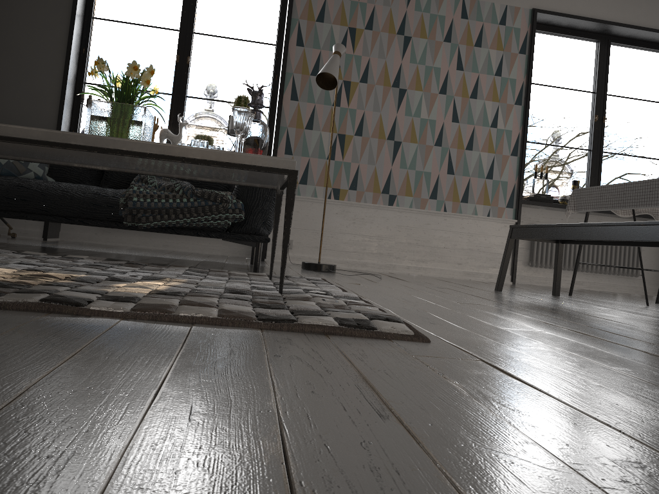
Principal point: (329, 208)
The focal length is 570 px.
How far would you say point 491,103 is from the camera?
5342 mm

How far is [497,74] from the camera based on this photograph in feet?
17.6

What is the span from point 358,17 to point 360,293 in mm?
3355

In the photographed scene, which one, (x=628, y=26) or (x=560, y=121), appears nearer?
(x=628, y=26)

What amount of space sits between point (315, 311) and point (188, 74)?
13.2 ft

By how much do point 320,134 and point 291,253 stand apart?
1.09 metres

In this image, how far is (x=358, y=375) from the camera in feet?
3.18

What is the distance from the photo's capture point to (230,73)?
117ft

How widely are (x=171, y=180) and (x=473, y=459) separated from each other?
10.3 ft

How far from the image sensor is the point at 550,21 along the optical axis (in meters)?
5.59

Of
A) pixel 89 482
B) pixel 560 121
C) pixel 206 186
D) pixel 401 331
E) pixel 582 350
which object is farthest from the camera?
pixel 560 121

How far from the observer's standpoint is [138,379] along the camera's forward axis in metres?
0.82

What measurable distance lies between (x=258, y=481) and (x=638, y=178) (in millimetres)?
44966

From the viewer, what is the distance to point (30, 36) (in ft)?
15.5

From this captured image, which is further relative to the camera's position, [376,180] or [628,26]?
[628,26]

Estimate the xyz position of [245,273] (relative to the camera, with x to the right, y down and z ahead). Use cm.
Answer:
(-43, 33, 290)

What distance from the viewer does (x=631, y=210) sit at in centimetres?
425

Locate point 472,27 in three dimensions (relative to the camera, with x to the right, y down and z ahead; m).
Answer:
(1.34, -1.69, 5.34)

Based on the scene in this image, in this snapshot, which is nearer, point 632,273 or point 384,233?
point 384,233

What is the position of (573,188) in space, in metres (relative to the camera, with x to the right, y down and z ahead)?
(2.36, -0.19, 5.52)

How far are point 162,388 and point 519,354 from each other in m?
0.89

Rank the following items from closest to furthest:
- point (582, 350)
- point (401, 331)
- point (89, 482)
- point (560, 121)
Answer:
point (89, 482)
point (401, 331)
point (582, 350)
point (560, 121)

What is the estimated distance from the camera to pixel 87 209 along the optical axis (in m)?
3.11
